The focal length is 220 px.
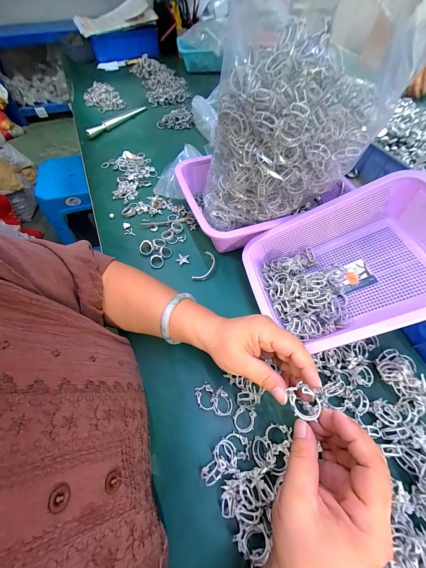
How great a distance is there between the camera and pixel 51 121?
73.21 inches

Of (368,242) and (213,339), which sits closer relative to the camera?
(213,339)

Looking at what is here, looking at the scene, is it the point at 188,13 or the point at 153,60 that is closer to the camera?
the point at 153,60

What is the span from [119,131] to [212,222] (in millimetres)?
498

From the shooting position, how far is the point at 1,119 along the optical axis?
1.743 metres

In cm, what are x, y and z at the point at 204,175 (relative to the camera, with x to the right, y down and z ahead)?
(-1.9, -22.7, 46.3)

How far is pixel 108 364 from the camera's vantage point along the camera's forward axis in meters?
0.216

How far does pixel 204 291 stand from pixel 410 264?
0.307m

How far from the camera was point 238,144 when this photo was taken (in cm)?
27.7

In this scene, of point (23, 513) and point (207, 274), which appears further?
point (207, 274)

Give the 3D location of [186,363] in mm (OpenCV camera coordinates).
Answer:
(-37, 112, 312)

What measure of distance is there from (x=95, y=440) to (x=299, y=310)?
0.872ft

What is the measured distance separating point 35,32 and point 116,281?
2.071 meters

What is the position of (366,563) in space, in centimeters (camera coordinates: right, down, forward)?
(9.1, 16.5, 13.0)

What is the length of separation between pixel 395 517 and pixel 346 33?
2.077 feet

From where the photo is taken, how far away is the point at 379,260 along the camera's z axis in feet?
1.102

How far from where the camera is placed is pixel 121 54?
0.836 m

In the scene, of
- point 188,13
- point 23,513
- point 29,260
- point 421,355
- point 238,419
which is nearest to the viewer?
point 23,513

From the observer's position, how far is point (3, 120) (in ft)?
5.753

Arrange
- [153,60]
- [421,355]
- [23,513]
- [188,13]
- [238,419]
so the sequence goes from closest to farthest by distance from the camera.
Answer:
1. [23,513]
2. [238,419]
3. [421,355]
4. [153,60]
5. [188,13]

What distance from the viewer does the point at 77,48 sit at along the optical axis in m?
0.842

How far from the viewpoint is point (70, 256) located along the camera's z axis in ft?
0.817

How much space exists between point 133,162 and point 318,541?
67.1cm
